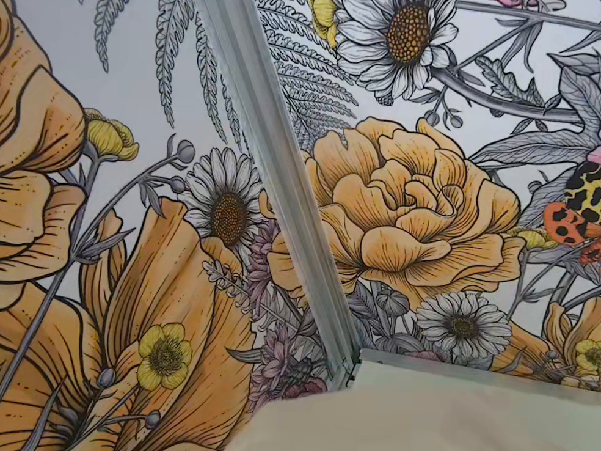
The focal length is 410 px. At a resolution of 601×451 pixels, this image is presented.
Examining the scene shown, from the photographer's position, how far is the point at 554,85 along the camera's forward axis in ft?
1.08

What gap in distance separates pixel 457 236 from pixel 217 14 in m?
0.33

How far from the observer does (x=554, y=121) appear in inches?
13.60

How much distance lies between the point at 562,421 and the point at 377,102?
1.361 ft

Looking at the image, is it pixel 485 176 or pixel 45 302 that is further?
pixel 485 176

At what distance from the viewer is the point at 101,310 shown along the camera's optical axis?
0.35 metres

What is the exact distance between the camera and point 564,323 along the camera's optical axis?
0.45 metres

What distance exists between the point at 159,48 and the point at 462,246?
36.4cm

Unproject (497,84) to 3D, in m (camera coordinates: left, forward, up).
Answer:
(-0.180, 0.355, 0.120)

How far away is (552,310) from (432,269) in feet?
0.49

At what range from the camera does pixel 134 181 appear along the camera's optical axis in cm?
36.7

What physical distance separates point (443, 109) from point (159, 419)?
0.38m

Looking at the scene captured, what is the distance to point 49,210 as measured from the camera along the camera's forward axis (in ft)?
1.03

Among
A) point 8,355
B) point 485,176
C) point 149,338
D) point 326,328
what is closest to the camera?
point 8,355

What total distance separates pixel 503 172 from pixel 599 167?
0.278ft

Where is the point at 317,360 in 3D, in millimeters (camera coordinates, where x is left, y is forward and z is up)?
(-30, 624, -192)

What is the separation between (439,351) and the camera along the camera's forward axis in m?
0.59

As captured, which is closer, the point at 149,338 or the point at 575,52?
the point at 575,52

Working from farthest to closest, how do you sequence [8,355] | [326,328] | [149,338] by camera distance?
[326,328]
[149,338]
[8,355]

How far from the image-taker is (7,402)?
297mm

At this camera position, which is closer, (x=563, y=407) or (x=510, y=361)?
(x=563, y=407)

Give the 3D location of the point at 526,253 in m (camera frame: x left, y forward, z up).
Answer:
(-0.255, 0.430, -0.029)

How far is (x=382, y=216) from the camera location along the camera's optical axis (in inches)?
19.83
